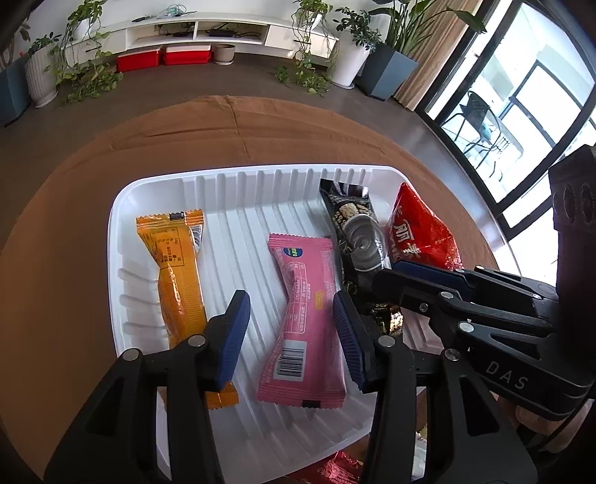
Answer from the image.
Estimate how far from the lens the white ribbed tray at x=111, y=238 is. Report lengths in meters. 0.109 metres
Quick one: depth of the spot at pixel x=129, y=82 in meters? 0.959 metres
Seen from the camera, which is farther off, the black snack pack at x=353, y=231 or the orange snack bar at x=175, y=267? the black snack pack
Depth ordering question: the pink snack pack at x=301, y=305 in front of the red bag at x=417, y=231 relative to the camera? yep
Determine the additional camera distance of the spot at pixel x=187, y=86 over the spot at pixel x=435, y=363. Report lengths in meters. 0.993 metres
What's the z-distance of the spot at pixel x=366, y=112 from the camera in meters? 1.484 metres
